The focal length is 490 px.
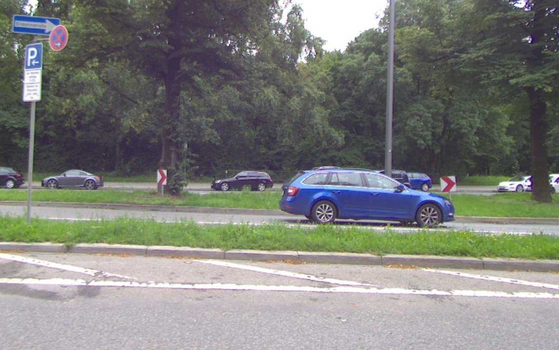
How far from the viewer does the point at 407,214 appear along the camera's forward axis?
532 inches

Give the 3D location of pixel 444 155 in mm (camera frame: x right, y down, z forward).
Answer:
(16288, -1973, 53066)

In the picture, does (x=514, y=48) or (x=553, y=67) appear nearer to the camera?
(x=553, y=67)

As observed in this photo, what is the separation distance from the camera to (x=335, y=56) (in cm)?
5353

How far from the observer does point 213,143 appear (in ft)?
145

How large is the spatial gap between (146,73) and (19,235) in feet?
38.6

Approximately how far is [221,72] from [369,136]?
33.3 metres

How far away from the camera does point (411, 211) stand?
13489 mm

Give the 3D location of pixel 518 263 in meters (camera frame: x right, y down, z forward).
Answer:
(3.34, 1.20, 7.71)

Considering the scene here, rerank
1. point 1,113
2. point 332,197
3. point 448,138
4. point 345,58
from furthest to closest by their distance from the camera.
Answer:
1. point 448,138
2. point 345,58
3. point 1,113
4. point 332,197

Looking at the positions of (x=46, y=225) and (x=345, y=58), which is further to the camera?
(x=345, y=58)

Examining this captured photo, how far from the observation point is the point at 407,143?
52049 mm

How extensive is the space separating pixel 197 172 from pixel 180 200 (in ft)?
93.1

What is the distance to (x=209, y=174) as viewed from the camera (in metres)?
43.3

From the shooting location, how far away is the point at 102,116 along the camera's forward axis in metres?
47.3

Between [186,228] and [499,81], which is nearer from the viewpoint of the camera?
[186,228]

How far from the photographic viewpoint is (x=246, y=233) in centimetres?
786

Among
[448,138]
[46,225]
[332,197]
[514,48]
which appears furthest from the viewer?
[448,138]

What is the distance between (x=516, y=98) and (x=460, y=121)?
20.6m

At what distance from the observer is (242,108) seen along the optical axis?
47.6 m

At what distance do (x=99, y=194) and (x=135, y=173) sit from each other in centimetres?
2643

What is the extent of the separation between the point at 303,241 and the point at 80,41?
13.9 meters

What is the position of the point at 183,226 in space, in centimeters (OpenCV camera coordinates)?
(-159, 82, 802)
